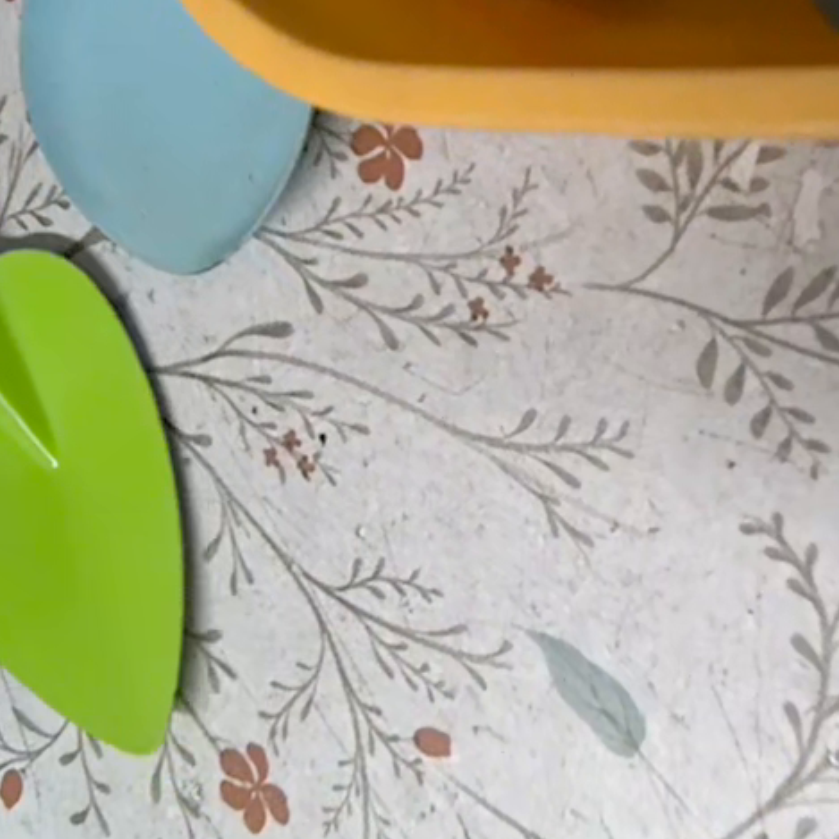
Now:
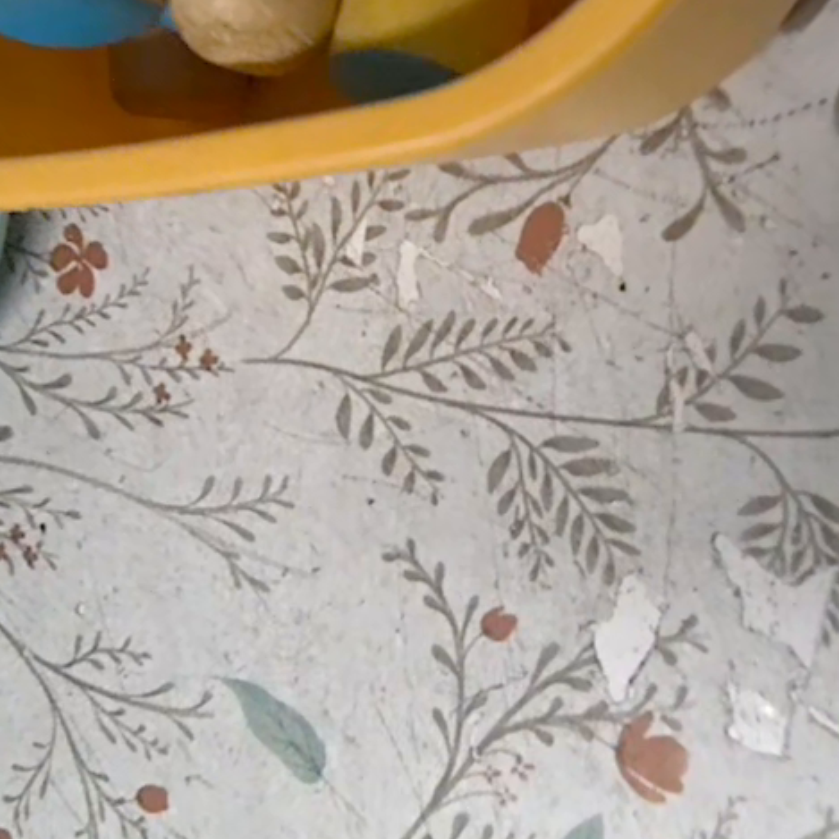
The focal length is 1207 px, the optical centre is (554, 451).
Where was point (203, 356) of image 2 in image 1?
[533, 274]
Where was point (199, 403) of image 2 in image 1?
[524, 326]
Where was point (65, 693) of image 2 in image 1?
[337, 617]
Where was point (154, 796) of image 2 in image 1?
[435, 740]
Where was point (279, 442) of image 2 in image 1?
[621, 383]
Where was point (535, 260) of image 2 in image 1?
out of view
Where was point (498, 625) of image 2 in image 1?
out of view
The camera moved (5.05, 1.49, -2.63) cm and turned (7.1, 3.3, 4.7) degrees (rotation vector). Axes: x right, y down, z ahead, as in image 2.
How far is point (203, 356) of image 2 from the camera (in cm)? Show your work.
In image 1: (533, 274)
Lens distortion: small, but non-square pixels can throw off triangulation
Depth ≈ 22.9 cm
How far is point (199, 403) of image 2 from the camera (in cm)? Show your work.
In image 1: (524, 326)
Lens distortion: small
With the camera's turn undone = (524, 326) rotated by (-7.1, -3.3, -4.7) degrees = (451, 481)
Disparity in x = 451 - 199 = 252 px
Pixels from centre = 451 - 554 = -103 px
Depth = (focal length * move right - pixels from centre * move ahead) / disparity = (1207 * 5.05 - (-103) * (-2.63)) / 252 = (6095.35 - 270.89) / 252 = 5824.46 / 252 = 23.1 cm
